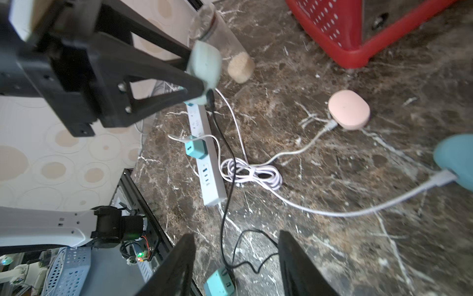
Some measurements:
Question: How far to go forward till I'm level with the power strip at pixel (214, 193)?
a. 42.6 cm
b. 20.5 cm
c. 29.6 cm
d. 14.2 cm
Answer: b.

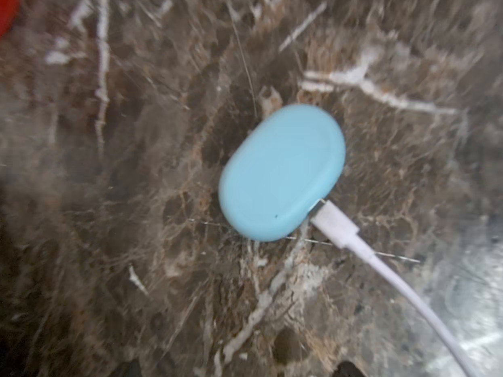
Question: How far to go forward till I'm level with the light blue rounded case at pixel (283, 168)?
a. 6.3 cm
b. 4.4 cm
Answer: b.

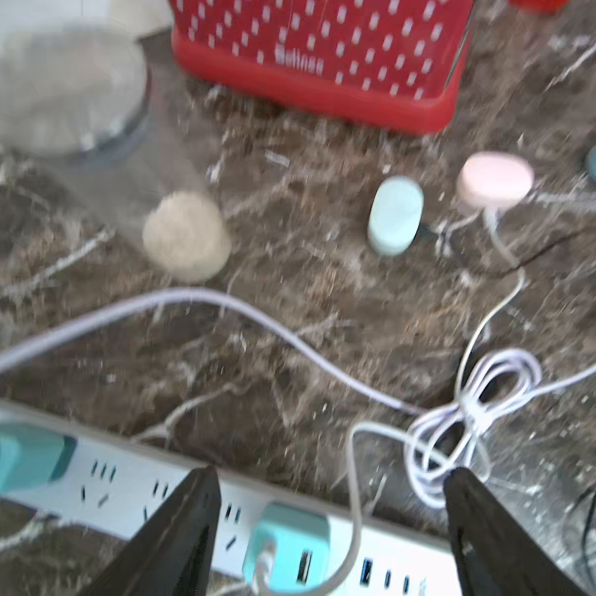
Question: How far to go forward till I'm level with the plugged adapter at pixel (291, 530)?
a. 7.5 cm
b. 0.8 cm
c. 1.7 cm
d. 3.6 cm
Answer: d.

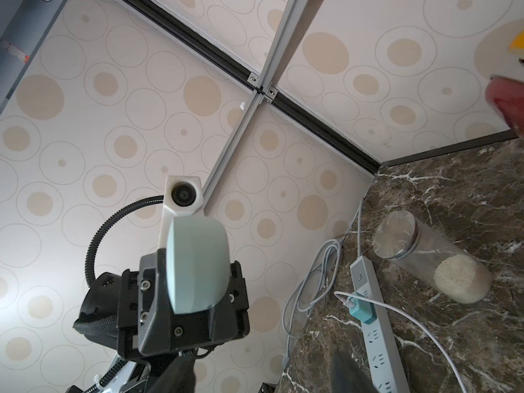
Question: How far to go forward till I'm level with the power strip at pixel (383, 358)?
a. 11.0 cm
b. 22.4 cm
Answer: b.

